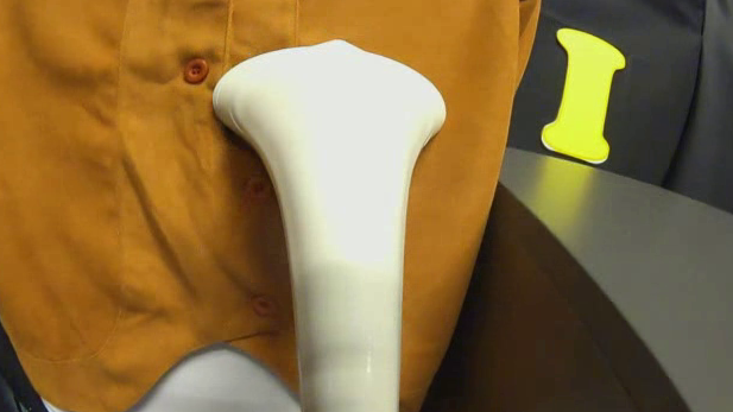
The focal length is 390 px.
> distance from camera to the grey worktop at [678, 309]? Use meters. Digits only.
0.095
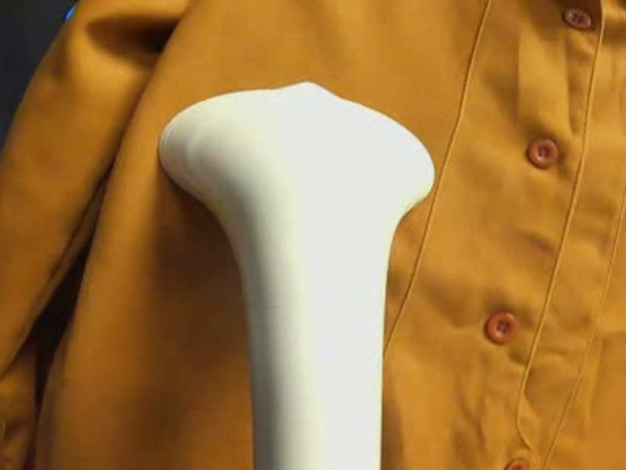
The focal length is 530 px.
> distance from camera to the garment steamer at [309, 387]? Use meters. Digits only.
0.111
